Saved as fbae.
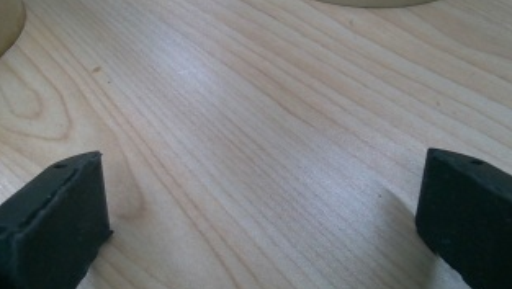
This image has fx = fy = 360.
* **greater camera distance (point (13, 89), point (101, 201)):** point (13, 89)
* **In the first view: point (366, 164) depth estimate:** 10.9 centimeters
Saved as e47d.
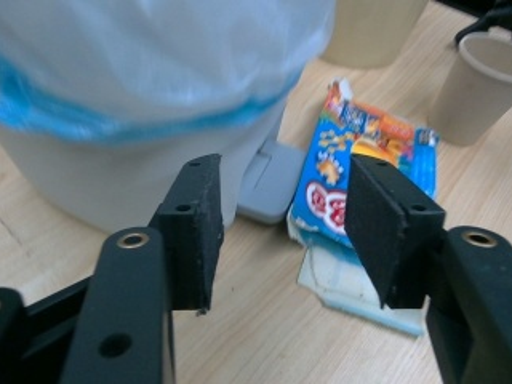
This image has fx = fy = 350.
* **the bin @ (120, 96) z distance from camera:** 11.1 centimeters
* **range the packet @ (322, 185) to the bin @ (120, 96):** 17.5 centimeters
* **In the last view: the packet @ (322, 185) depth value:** 25.7 centimeters
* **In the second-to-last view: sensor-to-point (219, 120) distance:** 11.3 centimeters
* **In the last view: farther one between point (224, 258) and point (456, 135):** point (456, 135)
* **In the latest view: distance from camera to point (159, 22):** 9.8 centimeters
